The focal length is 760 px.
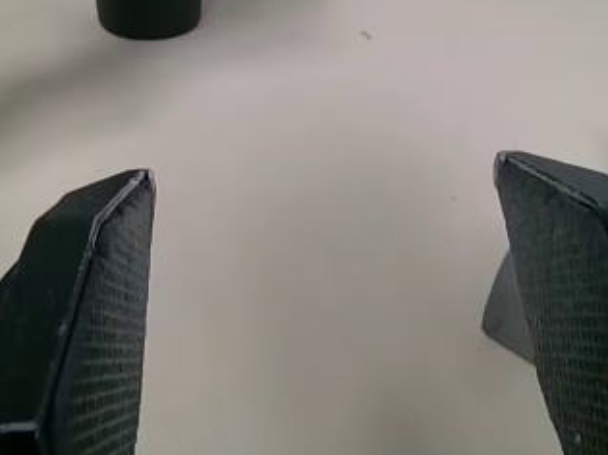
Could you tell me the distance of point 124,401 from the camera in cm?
8.0

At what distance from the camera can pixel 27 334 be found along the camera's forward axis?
0.065m

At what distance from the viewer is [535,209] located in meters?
0.093

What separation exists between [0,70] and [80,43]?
0.049m

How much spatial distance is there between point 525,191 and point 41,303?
0.195 feet

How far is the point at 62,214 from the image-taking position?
7.8 cm

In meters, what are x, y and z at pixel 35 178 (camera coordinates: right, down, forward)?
(-0.109, -0.020, 0.301)

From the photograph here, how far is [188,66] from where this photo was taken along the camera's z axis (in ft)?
1.277

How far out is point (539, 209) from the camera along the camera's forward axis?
0.092 m

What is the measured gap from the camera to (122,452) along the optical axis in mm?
79

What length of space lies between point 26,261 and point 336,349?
177 millimetres

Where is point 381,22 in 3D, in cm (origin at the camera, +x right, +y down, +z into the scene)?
(4.6, -12.2, 44.4)

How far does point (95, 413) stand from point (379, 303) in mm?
194

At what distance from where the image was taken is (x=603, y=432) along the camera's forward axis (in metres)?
0.078

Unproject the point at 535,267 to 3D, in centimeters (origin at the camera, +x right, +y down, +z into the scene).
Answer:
(2.8, 0.5, 9.5)

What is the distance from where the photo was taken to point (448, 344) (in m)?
0.246
